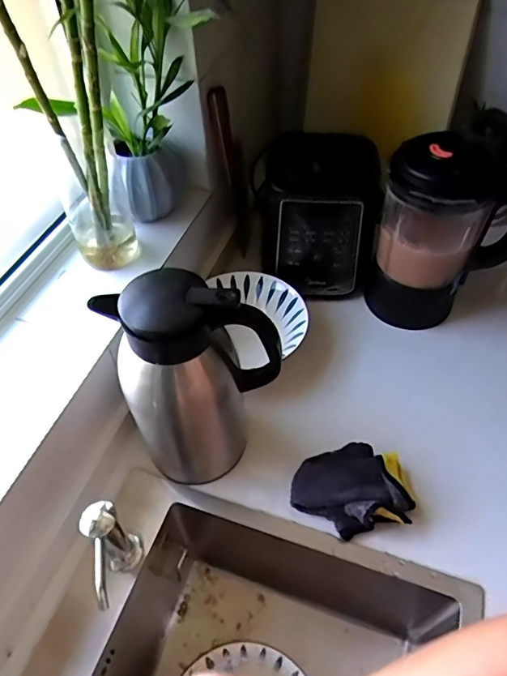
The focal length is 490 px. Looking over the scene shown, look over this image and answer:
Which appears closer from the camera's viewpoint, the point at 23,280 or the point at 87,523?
the point at 87,523

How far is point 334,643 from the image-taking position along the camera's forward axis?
715mm

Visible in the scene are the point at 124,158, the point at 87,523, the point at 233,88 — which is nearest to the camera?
the point at 87,523

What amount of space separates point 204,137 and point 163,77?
9.9cm

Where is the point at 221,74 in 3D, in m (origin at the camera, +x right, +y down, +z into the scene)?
(-0.064, -0.527, 0.981)

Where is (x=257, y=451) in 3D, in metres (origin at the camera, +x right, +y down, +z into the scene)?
(0.007, 0.191, 0.822)

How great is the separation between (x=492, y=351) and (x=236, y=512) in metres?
0.472

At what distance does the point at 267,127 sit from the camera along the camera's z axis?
3.473ft

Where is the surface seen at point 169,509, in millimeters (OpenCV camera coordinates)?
(-107, 218, 626)

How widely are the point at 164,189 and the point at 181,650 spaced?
2.182 ft

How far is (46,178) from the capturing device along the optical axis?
24.72 inches

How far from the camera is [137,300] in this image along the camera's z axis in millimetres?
467

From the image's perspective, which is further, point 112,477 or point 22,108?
point 112,477

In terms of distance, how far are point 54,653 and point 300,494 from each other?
0.590 metres

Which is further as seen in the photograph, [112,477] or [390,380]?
[390,380]

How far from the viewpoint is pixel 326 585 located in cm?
65.8

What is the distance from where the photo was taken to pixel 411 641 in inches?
27.05

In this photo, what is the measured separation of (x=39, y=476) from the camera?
669mm

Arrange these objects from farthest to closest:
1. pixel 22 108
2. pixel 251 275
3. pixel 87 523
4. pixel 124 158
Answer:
pixel 251 275 > pixel 124 158 > pixel 22 108 > pixel 87 523

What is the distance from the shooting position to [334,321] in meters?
0.834

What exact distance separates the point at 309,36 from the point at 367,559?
943 millimetres

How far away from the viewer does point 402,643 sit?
695mm

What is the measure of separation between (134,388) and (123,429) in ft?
0.699
